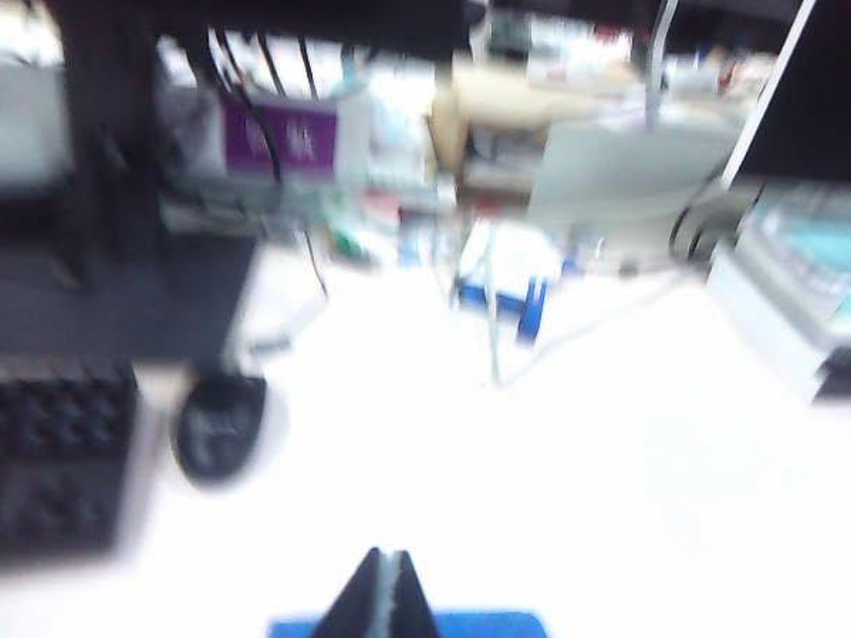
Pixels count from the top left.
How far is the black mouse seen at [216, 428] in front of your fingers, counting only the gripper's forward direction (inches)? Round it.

11 inches

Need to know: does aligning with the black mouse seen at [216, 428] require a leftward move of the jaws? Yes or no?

yes

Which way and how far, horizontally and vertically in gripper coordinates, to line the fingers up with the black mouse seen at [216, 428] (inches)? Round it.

left by 6 inches / down by 8 inches

